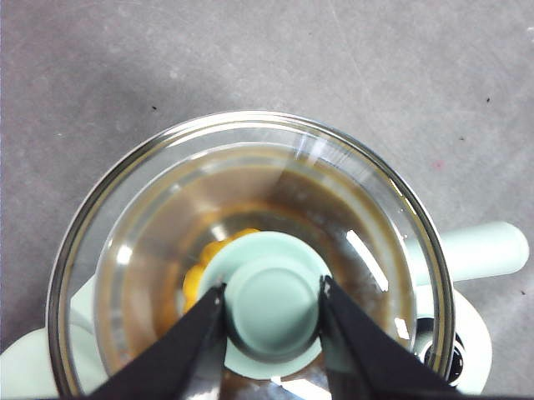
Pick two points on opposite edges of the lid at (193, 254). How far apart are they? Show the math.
Actual size ≈ 15.2 cm
Opposite edges: (58, 254), (441, 254)
Size in the image = 441 - 58 = 383 px
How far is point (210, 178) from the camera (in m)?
0.166
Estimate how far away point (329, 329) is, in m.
0.102
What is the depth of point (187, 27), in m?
0.377
